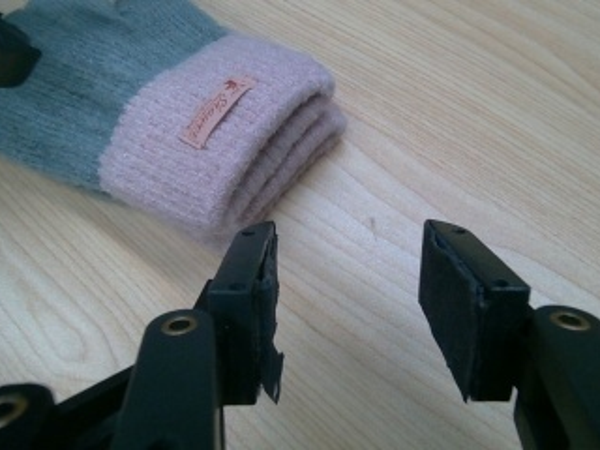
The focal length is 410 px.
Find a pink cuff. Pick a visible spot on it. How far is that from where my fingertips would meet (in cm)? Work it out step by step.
Where the fingertips would meet: pixel (348, 248), depth ≈ 11.2 cm
Pink cuff: pixel (203, 132), depth ≈ 13.3 cm
Ahead = object depth - fingertip depth = 13.3 - 11.2 = 2.1 cm
Right of the fingertips ≈ -4.6 cm
Down from the fingertips ≈ -3.7 cm
Total distance = √(ahead² + right² + down²) = √(2.1² + (-4.6)² + (-3.7)²) = 6.3 cm
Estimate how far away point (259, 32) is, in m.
0.20
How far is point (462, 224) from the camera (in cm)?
16.4
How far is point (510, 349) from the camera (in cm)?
7.2
